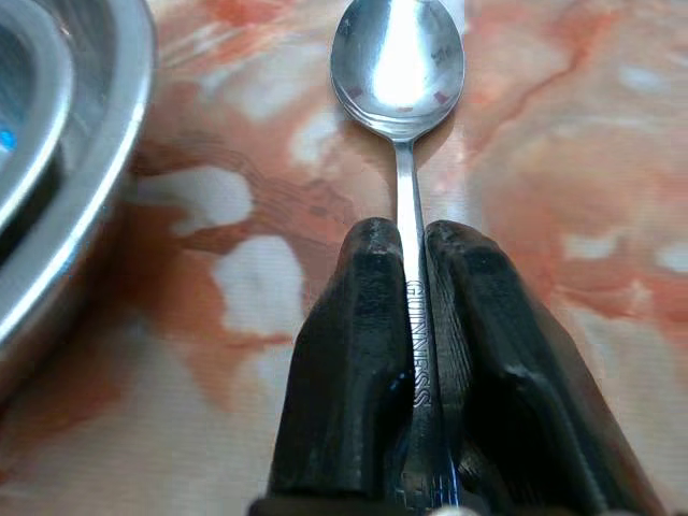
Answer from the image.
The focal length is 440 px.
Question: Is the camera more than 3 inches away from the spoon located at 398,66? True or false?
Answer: true

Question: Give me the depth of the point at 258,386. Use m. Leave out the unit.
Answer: 0.091

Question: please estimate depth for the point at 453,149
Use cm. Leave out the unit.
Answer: 12.4

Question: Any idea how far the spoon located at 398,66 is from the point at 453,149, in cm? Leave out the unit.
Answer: 2.8

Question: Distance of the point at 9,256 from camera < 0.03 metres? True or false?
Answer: false

